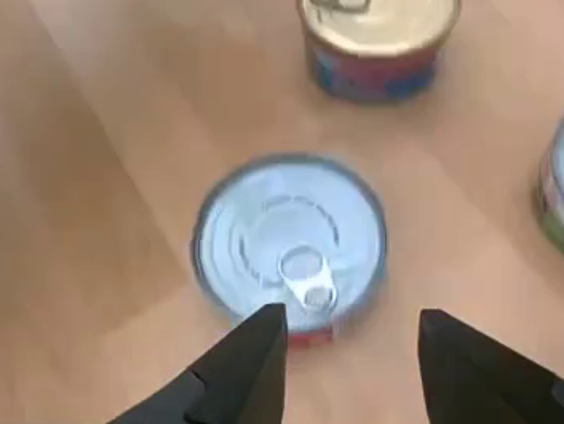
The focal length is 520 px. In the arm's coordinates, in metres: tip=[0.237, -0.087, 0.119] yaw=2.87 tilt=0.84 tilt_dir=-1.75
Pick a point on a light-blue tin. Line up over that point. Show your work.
Light-blue tin: at (293, 242)
Going straight down, the gripper lands at: (364, 412)
Offset right in the image ≈ -0.026 m
Offset up in the image ≈ 0.065 m
Image right, in the arm's axes = (cos(yaw), sin(yaw)) = (cos(2.87), sin(2.87)) = (-0.963, 0.268)
Image up, in the arm's axes = (-sin(yaw), cos(yaw)) = (-0.268, -0.963)
Move = offset right · image right + offset up · image up = -0.026 · (-0.963, 0.268) + 0.065 · (-0.268, -0.963) = (0.008, -0.070) m
Target = tip + move = (0.237, -0.087) + (0.008, -0.070) = (0.245, -0.157) m
Length of the move = √(0.008² + (-0.070)²) = 0.070 m
Lined up before moving (within 0.02 m)? 0.070 ≥ 0.02, so no
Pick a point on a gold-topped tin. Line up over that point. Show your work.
Gold-topped tin: at (379, 12)
Going straight down, the gripper lands at: (364, 412)
Offset right in the image ≈ 0.017 m
Offset up in the image ≈ 0.188 m
Image right, in the arm's axes = (cos(yaw), sin(yaw)) = (cos(2.87), sin(2.87)) = (-0.963, 0.268)
Image up, in the arm's axes = (-sin(yaw), cos(yaw)) = (-0.268, -0.963)
Move = offset right · image right + offset up · image up = 0.017 · (-0.963, 0.268) + 0.188 · (-0.268, -0.963) = (-0.067, -0.176) m
Target = tip + move = (0.237, -0.087) + (-0.067, -0.176) = (0.170, -0.263) m
Length of the move = √((-0.067)² + (-0.176)²) = 0.188 m
Lined up before moving (within 0.02 m)? 0.188 ≥ 0.02, so no
